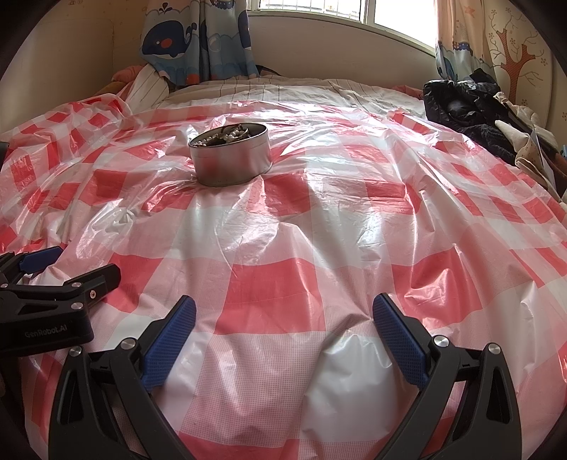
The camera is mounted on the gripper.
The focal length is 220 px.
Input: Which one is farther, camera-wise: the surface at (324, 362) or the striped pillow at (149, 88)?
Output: striped pillow at (149, 88)
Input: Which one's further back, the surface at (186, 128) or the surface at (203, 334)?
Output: surface at (186, 128)
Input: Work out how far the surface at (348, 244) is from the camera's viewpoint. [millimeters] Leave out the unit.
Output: 154
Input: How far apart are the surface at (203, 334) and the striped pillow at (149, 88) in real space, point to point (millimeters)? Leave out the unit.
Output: 880
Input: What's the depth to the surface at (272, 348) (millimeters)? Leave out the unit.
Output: 94
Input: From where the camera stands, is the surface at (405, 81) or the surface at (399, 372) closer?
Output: surface at (399, 372)
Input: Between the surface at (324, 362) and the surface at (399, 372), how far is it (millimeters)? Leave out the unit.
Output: 39
